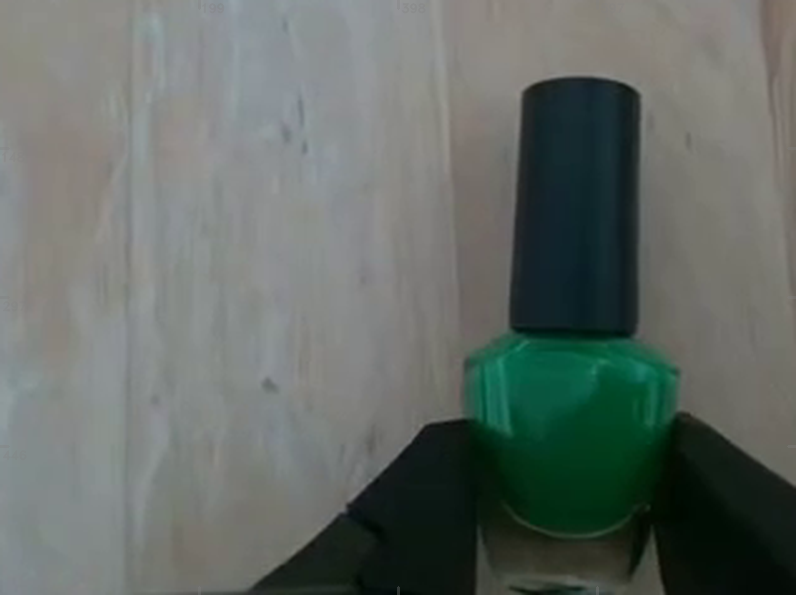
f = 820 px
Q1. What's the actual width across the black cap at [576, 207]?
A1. Roughly 0.014 m

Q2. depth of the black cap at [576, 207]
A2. Roughly 0.088 m

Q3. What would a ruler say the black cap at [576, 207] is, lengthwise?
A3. Roughly 0.029 m

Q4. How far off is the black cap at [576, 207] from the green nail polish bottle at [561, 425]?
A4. Roughly 0.023 m

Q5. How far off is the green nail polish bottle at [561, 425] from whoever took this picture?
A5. Roughly 0.085 m

